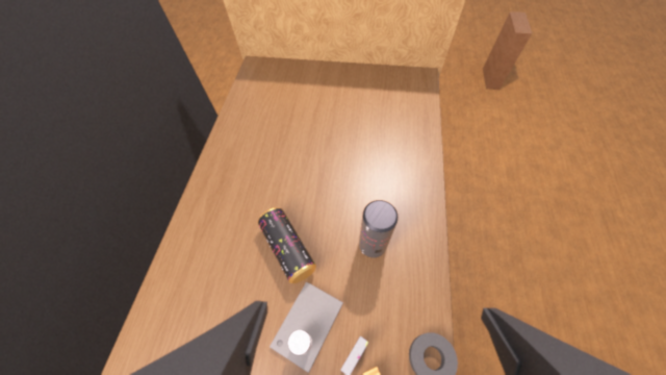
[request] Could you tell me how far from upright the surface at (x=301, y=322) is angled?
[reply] 90 deg
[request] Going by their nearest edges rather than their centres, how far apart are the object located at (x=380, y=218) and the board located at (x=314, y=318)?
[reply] 9cm
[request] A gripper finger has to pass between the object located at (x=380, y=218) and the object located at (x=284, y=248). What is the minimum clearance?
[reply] 9cm
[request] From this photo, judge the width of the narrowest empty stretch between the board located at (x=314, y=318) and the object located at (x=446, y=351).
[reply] 12cm
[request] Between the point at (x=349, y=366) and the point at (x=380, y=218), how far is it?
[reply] 22cm
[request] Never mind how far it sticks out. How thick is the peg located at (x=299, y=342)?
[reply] 3cm
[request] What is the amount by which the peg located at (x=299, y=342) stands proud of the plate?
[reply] 5cm
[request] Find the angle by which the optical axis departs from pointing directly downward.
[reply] 30 deg
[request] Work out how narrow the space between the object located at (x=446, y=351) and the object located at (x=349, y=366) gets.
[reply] 7cm
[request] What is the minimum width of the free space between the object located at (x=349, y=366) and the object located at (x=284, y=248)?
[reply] 13cm
